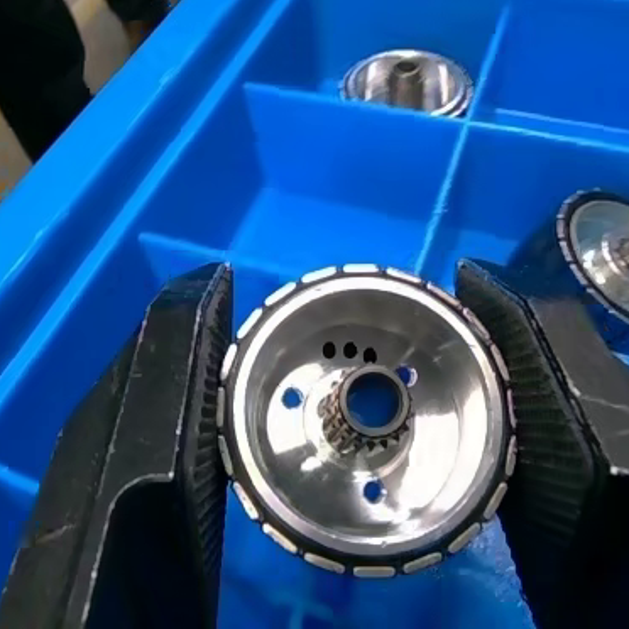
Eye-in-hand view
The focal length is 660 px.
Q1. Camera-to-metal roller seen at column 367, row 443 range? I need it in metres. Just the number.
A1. 0.077

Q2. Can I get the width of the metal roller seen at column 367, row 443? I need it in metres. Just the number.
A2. 0.034

